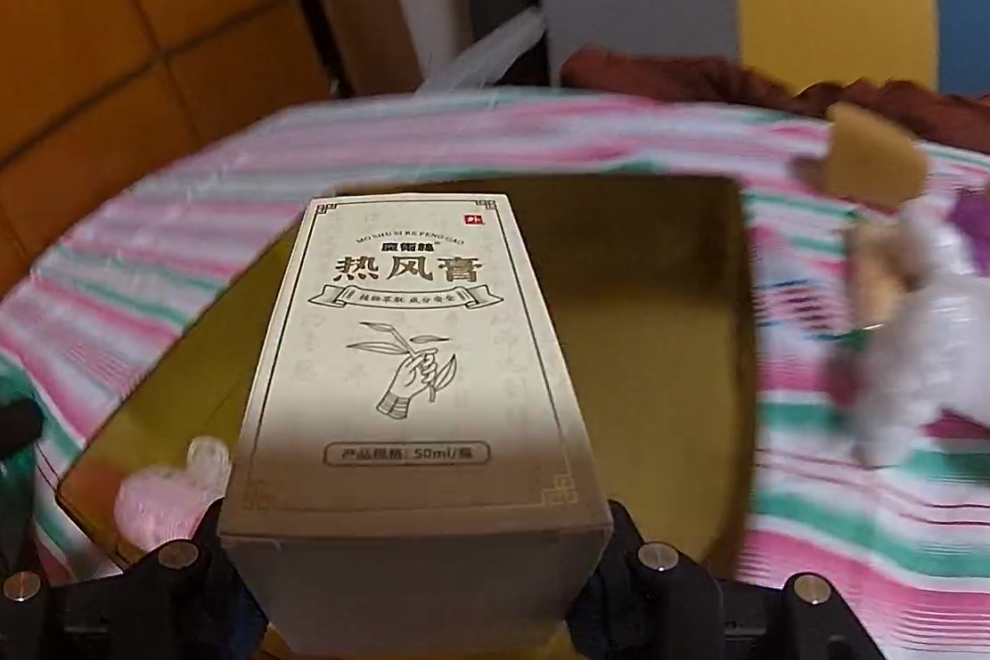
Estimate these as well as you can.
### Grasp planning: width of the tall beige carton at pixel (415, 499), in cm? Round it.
5 cm

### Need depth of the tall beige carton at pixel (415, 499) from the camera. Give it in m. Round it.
0.07 m

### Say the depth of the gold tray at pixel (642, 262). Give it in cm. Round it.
29 cm

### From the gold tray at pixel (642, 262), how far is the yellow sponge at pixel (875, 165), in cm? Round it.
18 cm

